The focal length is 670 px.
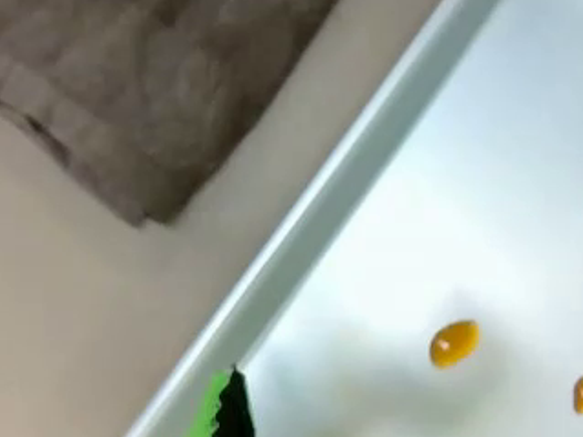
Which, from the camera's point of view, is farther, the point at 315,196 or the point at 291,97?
the point at 291,97

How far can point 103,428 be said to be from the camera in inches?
9.49

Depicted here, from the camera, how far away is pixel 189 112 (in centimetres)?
24.3

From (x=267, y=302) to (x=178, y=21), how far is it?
0.11 meters

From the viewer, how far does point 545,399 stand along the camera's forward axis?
23.5cm

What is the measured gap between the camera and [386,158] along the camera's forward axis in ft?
0.80

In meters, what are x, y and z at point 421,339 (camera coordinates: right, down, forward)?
(0.047, 0.045, 0.239)

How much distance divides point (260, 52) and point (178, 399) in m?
0.13

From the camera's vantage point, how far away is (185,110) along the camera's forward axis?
0.24 m

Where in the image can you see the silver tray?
(324,218)

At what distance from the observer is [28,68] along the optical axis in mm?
244

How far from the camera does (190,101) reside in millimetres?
244

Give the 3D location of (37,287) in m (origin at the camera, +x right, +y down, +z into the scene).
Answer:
(-0.099, 0.028, 0.247)

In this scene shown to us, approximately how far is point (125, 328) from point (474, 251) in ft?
0.44

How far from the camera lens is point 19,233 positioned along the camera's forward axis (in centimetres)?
24.9
